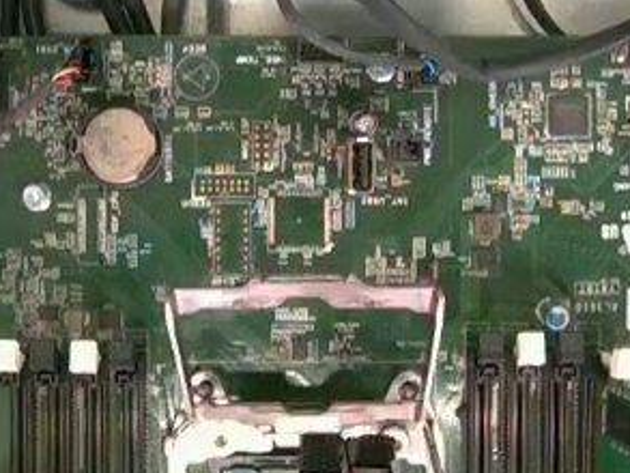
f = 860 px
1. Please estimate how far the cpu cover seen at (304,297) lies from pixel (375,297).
0.019m
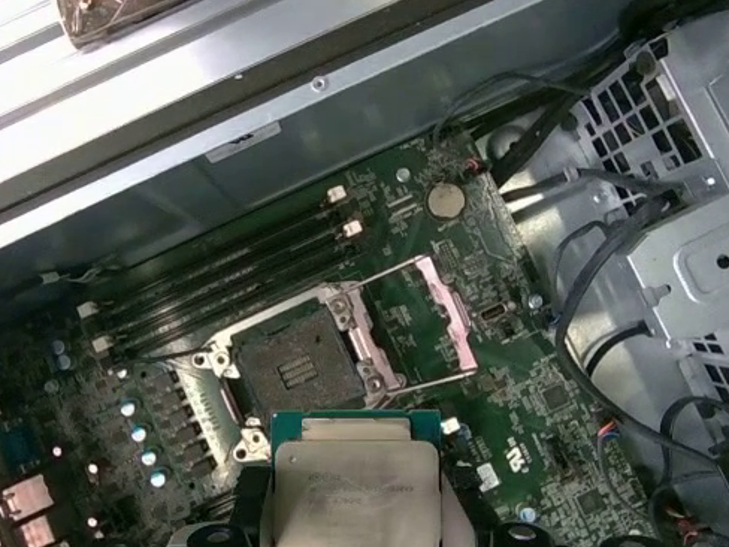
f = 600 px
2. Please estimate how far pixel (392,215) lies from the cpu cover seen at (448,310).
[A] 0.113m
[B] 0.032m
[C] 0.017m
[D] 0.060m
D
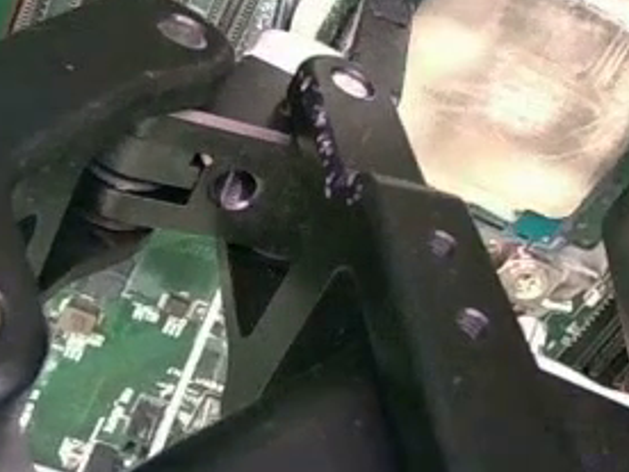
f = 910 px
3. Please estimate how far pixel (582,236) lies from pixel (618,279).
0.030m
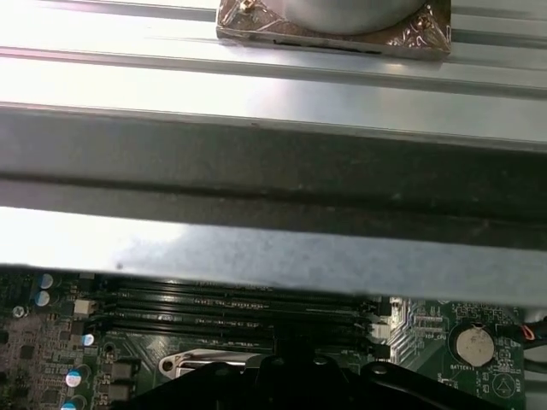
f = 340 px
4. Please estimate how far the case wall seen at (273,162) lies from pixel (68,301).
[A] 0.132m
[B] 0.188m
B
